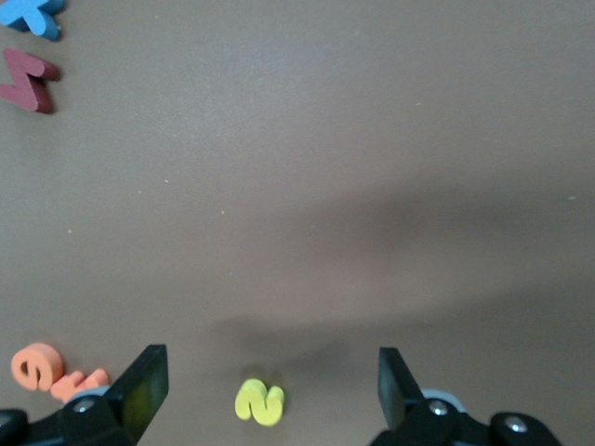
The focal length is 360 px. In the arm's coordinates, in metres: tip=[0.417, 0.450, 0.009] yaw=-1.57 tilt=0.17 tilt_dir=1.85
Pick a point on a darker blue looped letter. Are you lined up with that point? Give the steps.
Darker blue looped letter: at (32, 19)
Where the gripper would land: (284, 336)
Error right in the picture ≈ -0.110 m
Error up in the picture ≈ 0.151 m
Picture right, in the arm's axes = (cos(yaw), sin(yaw)) = (cos(-1.57), sin(-1.57)) = (0.001, -1.000)
Picture up, in the arm's axes = (-sin(yaw), cos(yaw)) = (1.000, 0.001)
Move = error right × picture right + error up × picture up = -0.110 × (0.001, -1.000) + 0.151 × (1.000, 0.001) = (0.151, 0.110) m
New position = tip + move = (0.417, 0.450) + (0.151, 0.110) = (0.568, 0.560) m
Length of the move = √(0.151² + 0.110²) = 0.187 m
Lined up (within 0.02 m)? 0.187 ≥ 0.02, so no
